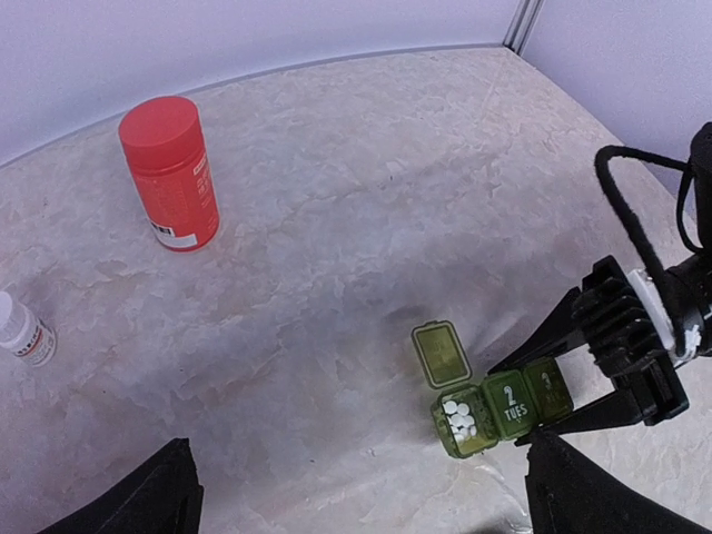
A curtain is raised over the photo from its bottom edge. Which of the small white bottle at (28,338) or the orange-red bottle at (159,132) gets covered first? Answer: the small white bottle
Would denying that the orange-red bottle at (159,132) is to the left of the small white bottle at (28,338) be a mistake? Answer: no
If paint floods the photo upward from the bottom, does the small white bottle at (28,338) stay clear of it longer than the orange-red bottle at (159,132)? Answer: no
The orange-red bottle at (159,132) never gets reached by a sideways scan starting at the image centre if the scan goes which way, left or right? Answer: right
